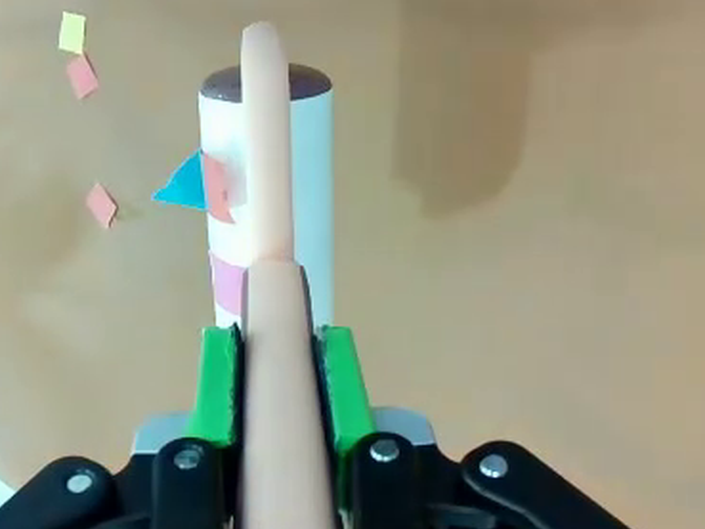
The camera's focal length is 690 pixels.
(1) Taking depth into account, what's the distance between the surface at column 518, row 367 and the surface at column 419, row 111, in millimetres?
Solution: around 124 mm
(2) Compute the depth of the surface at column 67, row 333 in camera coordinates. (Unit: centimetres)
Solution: around 49.7 cm
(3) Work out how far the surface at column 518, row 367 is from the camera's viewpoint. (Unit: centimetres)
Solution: around 31.2 cm
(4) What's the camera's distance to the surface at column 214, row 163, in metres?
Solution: around 0.174 m
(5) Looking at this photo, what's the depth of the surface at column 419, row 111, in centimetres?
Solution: around 29.4 cm
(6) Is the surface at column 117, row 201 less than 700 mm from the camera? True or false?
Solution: true
